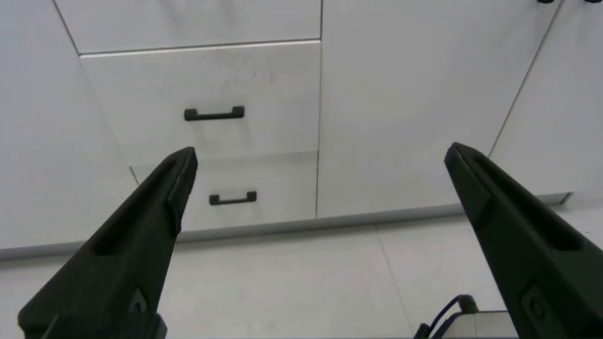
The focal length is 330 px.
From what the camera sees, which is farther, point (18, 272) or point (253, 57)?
point (18, 272)

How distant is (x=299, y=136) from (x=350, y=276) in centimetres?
38.0

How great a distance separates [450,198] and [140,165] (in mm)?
710

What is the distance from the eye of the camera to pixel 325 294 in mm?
768

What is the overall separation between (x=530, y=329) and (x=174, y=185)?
11.3 cm

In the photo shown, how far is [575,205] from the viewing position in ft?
3.137

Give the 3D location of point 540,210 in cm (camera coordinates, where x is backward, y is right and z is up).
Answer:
(-9.5, 6.9, -1.2)

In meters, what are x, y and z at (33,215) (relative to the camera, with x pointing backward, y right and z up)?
(-0.670, -0.548, -0.093)

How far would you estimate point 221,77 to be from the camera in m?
0.549

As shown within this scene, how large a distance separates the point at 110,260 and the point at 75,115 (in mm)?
591

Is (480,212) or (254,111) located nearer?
(480,212)

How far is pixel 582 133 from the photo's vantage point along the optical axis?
0.739 m

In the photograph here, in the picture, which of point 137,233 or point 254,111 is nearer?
point 137,233

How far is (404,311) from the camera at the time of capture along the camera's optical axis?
0.744m

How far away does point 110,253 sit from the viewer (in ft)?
0.282

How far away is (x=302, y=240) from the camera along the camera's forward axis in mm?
873

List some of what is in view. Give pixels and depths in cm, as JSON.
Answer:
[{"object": "drawers", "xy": [210, 91], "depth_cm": 56.2}]

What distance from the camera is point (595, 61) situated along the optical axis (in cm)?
62.5
